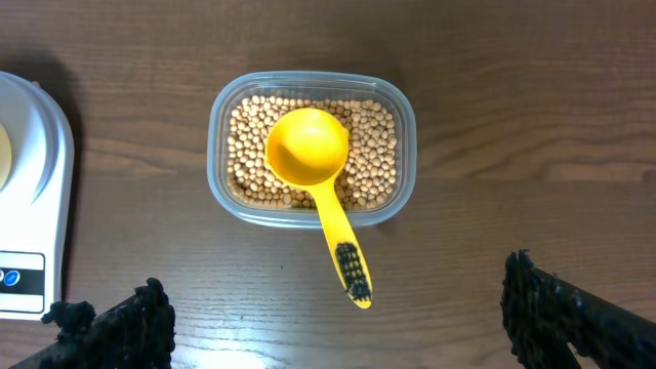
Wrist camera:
| approach-axis distance from the gripper tips to the scale at (35,190) | 18 cm. |
| the scale at (35,190) L/R of the gripper | Left. |
